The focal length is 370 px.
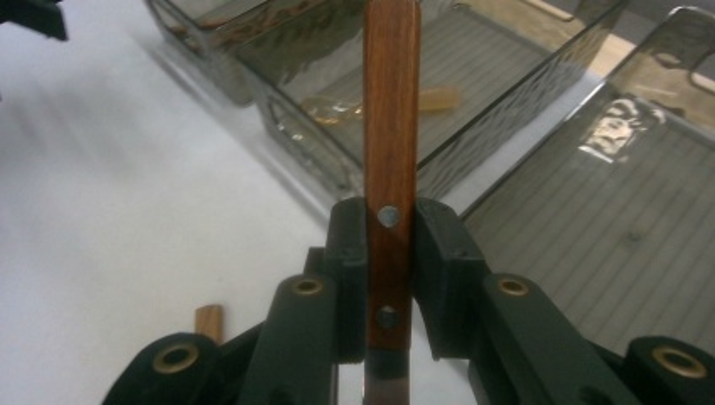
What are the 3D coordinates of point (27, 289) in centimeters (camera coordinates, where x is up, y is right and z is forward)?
(-5.9, -22.3, 24.7)

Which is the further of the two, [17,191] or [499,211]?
[17,191]

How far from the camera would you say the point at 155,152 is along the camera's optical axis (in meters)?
0.304

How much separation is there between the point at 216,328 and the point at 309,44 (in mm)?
216

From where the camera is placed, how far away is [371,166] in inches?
3.42

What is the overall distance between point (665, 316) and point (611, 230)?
60mm

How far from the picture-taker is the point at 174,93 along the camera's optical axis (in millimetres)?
338

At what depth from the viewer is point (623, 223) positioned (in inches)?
10.09

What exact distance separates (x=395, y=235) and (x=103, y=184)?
291 millimetres

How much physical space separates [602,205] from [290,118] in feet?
0.754

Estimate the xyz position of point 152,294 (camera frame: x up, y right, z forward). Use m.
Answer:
(-0.061, -0.136, 0.242)

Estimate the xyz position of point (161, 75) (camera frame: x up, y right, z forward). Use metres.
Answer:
(0.123, -0.189, 0.351)

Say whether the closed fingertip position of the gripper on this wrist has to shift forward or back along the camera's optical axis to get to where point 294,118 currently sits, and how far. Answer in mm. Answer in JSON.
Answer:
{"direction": "forward", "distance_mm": 121}

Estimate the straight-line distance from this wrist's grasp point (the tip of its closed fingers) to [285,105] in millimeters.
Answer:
146

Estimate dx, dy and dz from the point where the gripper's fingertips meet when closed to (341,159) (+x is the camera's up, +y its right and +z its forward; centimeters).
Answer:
(3.1, -1.8, 10.0)

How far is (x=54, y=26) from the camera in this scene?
0.248 metres

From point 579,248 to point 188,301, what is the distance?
26.4cm

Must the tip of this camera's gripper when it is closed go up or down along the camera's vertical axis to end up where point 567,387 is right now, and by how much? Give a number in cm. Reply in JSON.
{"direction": "down", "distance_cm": 1.7}

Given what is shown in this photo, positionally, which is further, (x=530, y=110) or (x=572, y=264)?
(x=530, y=110)

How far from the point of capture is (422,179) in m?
0.211

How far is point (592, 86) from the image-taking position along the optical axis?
32.2 cm

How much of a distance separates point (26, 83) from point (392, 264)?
43.7cm

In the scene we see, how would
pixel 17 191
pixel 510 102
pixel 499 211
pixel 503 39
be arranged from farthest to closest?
pixel 503 39 → pixel 17 191 → pixel 499 211 → pixel 510 102

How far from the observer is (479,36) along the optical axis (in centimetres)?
36.2

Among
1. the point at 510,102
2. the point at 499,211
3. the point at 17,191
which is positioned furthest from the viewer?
the point at 17,191

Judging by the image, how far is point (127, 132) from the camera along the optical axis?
0.316 m

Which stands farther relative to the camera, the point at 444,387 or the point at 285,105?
the point at 285,105
